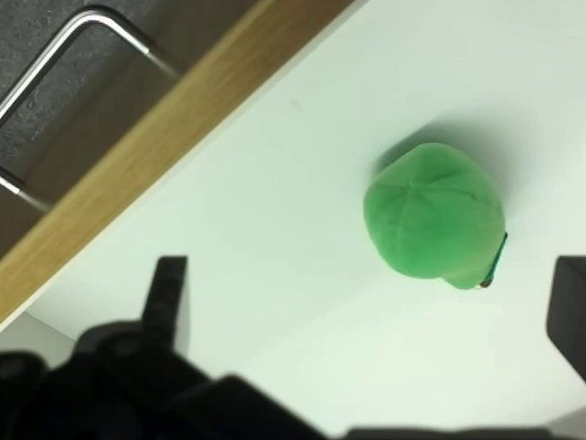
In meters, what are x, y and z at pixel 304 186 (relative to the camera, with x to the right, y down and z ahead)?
(0.006, -0.019, 0.380)

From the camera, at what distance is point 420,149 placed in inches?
13.61

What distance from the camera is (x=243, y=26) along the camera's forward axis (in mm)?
189

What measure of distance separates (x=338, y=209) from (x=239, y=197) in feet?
0.190

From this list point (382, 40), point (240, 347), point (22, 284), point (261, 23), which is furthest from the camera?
point (240, 347)

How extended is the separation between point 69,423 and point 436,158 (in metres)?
0.260

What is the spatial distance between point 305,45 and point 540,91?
19.0cm

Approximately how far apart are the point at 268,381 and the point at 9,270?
28.1 cm

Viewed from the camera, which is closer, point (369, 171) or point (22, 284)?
point (22, 284)

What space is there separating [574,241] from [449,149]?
0.113 metres

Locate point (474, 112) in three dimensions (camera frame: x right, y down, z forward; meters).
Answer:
(0.091, -0.055, 0.349)

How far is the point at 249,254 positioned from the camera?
0.414 meters

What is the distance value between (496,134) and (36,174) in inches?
9.16

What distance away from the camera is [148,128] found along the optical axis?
8.27 inches

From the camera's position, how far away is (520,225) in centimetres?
39.9

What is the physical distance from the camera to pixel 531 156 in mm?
368

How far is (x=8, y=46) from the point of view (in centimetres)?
107.7

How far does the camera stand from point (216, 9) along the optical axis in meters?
0.220

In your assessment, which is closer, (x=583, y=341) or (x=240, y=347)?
(x=583, y=341)

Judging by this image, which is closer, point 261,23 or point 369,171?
point 261,23

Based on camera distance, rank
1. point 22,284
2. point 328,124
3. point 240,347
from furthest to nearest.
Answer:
point 240,347, point 328,124, point 22,284

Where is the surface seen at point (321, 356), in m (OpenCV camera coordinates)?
(0.019, 0.095, 0.477)

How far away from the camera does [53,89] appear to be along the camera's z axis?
3.710ft
